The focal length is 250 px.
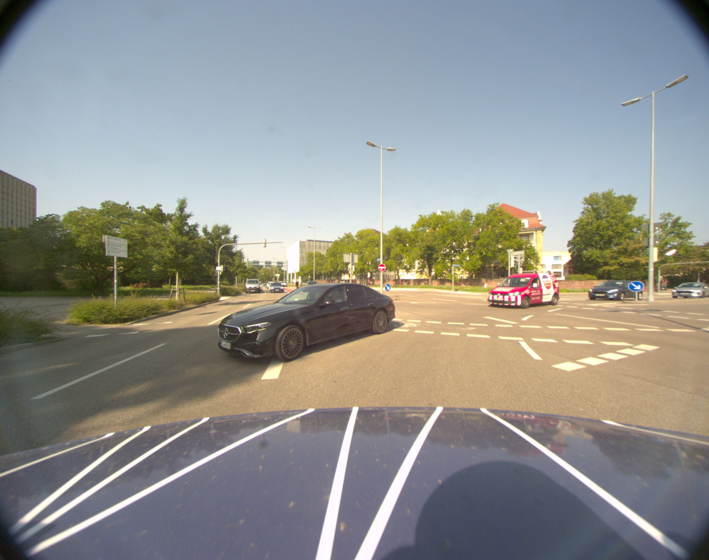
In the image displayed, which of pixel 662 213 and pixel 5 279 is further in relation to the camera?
pixel 662 213

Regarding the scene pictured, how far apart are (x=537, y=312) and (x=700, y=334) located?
4.81 meters

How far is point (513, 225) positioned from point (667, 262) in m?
28.8

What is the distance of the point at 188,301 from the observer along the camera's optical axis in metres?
16.2

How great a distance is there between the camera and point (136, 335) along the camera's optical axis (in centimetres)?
828

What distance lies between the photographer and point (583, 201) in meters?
60.5

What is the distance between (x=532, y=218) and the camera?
208 feet

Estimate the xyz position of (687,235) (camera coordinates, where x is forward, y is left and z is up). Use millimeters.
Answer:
(46091, -61347, 8682)

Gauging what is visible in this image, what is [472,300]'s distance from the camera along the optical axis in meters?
18.2

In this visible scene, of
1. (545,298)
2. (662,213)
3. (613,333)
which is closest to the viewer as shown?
(613,333)

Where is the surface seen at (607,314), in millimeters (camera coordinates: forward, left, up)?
(10729, -10836, -1354)

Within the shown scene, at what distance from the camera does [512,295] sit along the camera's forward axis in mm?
12250

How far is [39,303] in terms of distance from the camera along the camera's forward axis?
15.8 metres

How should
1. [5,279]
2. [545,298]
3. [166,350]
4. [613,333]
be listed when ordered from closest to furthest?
1. [166,350]
2. [613,333]
3. [545,298]
4. [5,279]

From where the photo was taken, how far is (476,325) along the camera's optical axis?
8.78 m

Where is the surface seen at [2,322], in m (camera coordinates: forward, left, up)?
(6.32, 8.97, -1.01)

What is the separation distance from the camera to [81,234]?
17.8 metres

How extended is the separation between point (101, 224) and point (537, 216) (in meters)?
79.7

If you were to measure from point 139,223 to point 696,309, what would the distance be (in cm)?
3571

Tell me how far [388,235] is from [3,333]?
2646 inches

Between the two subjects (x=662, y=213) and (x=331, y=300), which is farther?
(x=662, y=213)

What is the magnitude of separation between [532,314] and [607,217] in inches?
2785

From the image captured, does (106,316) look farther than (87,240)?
No
